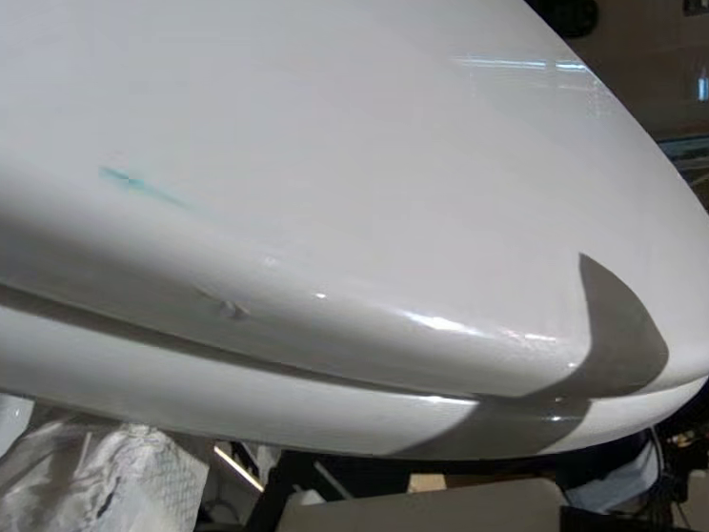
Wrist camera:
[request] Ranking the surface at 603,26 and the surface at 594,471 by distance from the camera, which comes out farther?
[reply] The surface at 603,26 is more distant.
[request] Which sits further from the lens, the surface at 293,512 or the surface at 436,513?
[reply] The surface at 293,512 is further.
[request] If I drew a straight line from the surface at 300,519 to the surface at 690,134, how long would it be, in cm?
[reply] I'd say 99.8 centimeters.
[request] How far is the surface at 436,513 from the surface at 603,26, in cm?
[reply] Approximately 149.7 centimeters.
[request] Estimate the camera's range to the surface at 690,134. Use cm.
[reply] Approximately 109.9 centimeters.
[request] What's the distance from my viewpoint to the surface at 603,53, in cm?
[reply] About 157.7 centimeters from the camera.
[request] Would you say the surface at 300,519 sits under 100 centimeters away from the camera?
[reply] yes
